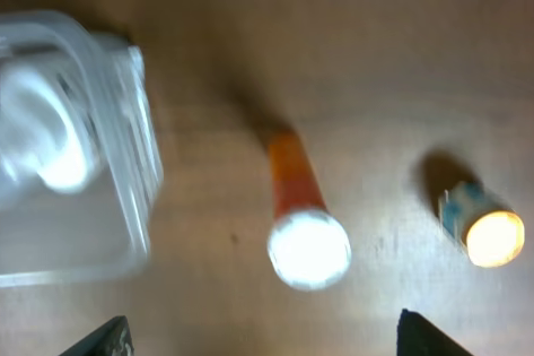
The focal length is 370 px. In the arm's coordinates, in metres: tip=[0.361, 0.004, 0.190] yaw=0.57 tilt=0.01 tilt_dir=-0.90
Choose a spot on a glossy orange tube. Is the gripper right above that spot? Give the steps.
Glossy orange tube: pixel (297, 196)
Going straight down, the gripper lands at: (252, 134)
Offset right in the picture ≈ 0.022 m
Offset up in the picture ≈ -0.001 m
Picture right, in the arm's axes = (cos(yaw), sin(yaw)) = (cos(0.57), sin(0.57)) = (0.842, 0.540)
Picture up, in the arm's axes = (-sin(yaw), cos(yaw)) = (-0.540, 0.842)
Move = offset right × picture right + offset up × picture up = 0.022 × (0.842, 0.540) + (-0.001) × (-0.540, 0.842) = (0.019, 0.011) m
Target = tip + move = (0.361, 0.004) + (0.019, 0.011) = (0.380, 0.015) m
Length of the move = √(0.019² + 0.011²) = 0.022 m
Lined up (within 0.02 m)? 0.022 ≥ 0.02, so no
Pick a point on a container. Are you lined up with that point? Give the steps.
Container: pixel (64, 237)
Going straight down, the gripper lands at: (252, 134)
Offset right in the picture ≈ -0.165 m
Offset up in the picture ≈ -0.094 m
Picture right, in the arm's axes = (cos(yaw), sin(yaw)) = (cos(0.57), sin(0.57)) = (0.842, 0.540)
Picture up, in the arm's axes = (-sin(yaw), cos(yaw)) = (-0.540, 0.842)
Move = offset right × picture right + offset up × picture up = -0.165 × (0.842, 0.540) + (-0.094) × (-0.540, 0.842) = (-0.088, -0.168) m
Target = tip + move = (0.361, 0.004) + (-0.088, -0.168) = (0.273, -0.164) m
Length of the move = √((-0.088)² + (-0.168)²) = 0.190 m
Lined up (within 0.02 m)? 0.190 ≥ 0.02, so no
